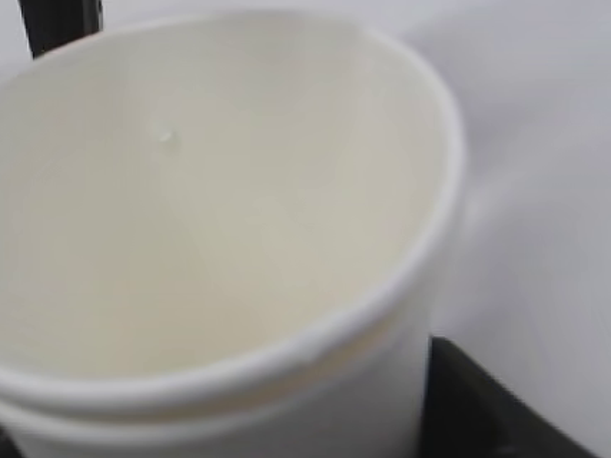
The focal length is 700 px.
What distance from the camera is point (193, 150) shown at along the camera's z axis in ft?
0.409

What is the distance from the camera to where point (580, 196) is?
275 millimetres

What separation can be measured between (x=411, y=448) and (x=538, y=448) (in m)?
0.022

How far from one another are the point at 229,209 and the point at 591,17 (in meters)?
0.333

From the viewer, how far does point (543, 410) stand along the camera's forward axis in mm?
200

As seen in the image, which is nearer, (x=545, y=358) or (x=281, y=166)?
(x=281, y=166)

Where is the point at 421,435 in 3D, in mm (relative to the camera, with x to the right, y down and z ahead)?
(17, 31, 108)

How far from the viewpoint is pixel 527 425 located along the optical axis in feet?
0.295

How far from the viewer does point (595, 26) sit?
387mm

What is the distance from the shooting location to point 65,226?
0.381ft

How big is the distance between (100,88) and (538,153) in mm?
227

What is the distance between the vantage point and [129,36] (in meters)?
0.114

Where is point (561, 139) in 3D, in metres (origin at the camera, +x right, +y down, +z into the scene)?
(0.108, -0.038, 0.307)

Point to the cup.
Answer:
(181,274)

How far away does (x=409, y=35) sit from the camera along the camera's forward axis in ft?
1.357

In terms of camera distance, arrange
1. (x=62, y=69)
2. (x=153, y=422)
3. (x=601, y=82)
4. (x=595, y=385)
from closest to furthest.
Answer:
(x=153, y=422), (x=62, y=69), (x=595, y=385), (x=601, y=82)

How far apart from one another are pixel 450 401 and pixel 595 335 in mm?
138

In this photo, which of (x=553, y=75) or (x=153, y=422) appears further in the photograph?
(x=553, y=75)
